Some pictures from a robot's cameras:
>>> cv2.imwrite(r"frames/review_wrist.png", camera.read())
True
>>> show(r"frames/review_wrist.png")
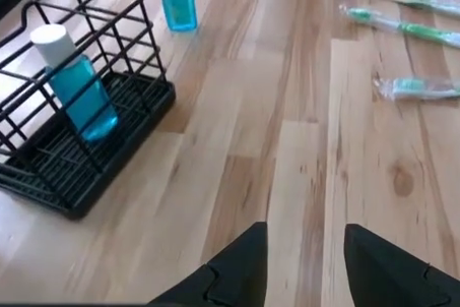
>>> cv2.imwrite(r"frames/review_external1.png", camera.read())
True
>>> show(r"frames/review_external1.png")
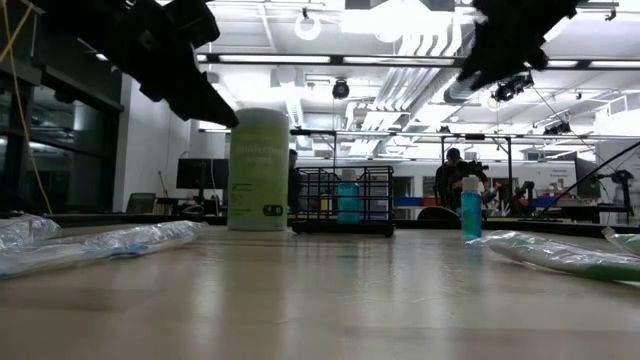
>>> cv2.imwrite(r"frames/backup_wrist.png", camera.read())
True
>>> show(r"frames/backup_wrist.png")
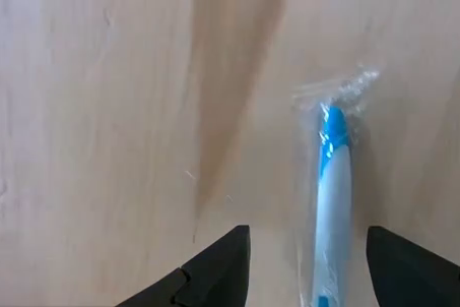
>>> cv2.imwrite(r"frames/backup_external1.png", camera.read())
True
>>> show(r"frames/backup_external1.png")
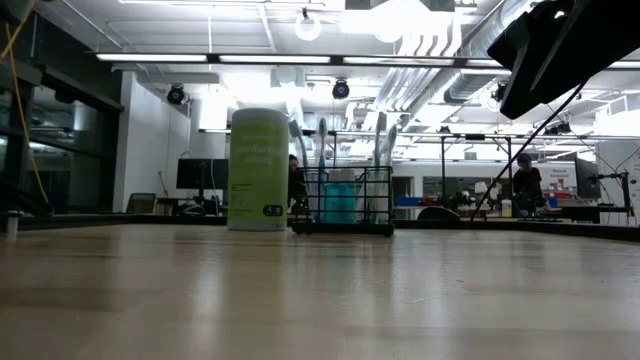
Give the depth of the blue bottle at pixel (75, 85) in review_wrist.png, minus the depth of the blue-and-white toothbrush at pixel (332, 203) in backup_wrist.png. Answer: 12.7 cm
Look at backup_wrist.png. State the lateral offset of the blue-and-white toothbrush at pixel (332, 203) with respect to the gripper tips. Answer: 0.9 cm right
